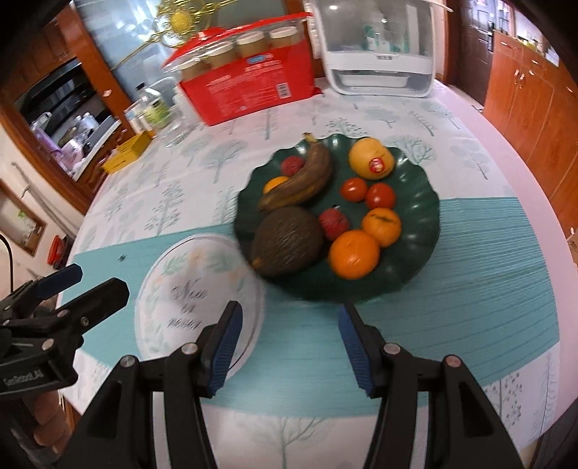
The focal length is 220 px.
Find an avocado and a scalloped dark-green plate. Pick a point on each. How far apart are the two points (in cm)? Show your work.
Avocado: at (288, 241), depth ≈ 18.8 cm
Scalloped dark-green plate: at (402, 259), depth ≈ 19.2 cm
Offset across the image ≈ 11.0 cm
Depth offset = 19.2 − 18.8 = 0.4 cm
Straight-line distance = √(offset across the image² + depth offset²) = √(11.0² + 0.4²) = 11.0 cm
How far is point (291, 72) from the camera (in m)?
0.357
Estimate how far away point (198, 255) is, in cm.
27.7
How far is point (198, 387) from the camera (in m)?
0.062
